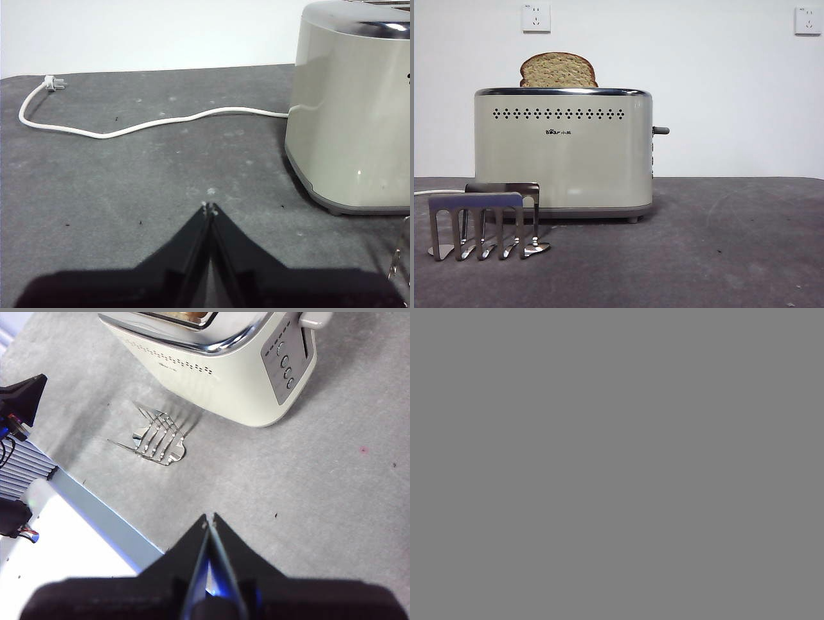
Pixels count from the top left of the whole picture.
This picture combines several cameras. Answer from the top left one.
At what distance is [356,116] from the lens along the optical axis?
9.14 inches

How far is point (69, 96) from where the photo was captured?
1.930ft

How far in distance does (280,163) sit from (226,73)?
1.278 feet

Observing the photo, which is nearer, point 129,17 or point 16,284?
point 16,284

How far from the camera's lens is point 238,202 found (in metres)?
0.315

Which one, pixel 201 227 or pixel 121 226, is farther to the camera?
pixel 121 226

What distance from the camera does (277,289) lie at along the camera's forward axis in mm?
53

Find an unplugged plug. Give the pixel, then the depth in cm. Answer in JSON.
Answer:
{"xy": [51, 83], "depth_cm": 60.7}

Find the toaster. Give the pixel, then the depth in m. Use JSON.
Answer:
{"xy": [352, 109], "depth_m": 0.232}

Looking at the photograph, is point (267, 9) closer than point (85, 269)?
No

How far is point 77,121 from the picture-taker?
0.487 m

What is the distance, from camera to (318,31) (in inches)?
9.73

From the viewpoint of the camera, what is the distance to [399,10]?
0.702 feet

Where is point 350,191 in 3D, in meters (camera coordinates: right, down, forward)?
(0.126, 0.033, 0.263)

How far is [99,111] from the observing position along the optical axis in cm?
52.0

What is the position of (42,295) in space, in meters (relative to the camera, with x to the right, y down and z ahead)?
(-0.030, 0.025, 0.052)

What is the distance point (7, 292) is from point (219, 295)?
21.6cm

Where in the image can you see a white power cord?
(153, 121)

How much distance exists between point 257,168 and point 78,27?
1.832ft

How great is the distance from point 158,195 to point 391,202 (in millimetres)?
229
